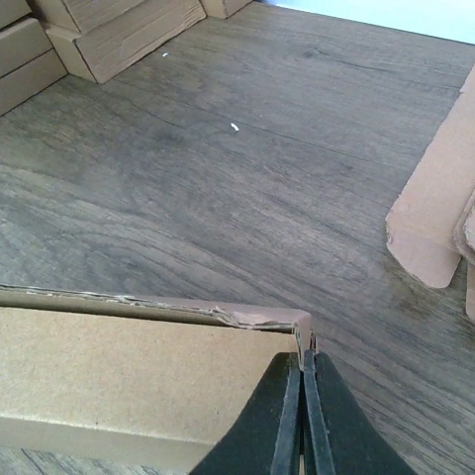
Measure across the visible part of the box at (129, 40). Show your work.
Actual size ≈ 17.3 cm
Endpoints: (61, 58), (195, 23)
Apparent size = √((195 - 61)² + (58 - 23)²) = 138 px
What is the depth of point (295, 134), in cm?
35.9
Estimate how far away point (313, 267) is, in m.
0.271
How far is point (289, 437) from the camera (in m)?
0.062
